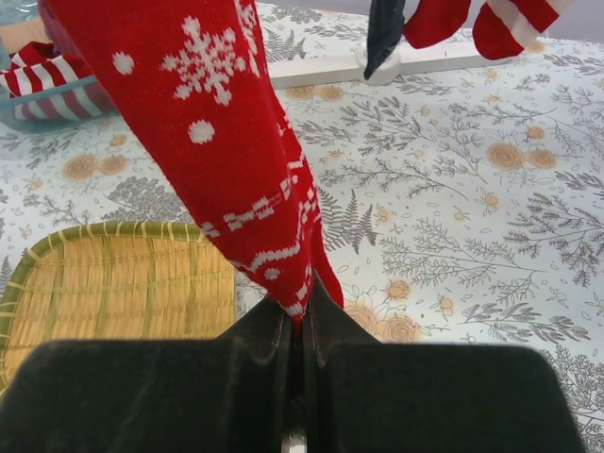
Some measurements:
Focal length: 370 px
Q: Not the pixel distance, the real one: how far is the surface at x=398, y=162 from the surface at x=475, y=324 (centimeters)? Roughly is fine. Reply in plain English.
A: Estimated: 19cm.
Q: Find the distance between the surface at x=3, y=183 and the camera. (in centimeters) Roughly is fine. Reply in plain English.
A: It's roughly 43cm from the lens.
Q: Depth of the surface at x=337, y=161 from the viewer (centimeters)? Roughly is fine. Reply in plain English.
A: Somewhere near 42cm.
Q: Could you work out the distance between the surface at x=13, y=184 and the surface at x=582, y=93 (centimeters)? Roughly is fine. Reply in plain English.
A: I'd say 70cm.
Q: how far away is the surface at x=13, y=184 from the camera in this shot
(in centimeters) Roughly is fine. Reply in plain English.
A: The camera is 43cm from the surface at x=13, y=184.
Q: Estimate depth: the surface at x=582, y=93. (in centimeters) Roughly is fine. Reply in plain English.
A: 46cm, roughly.
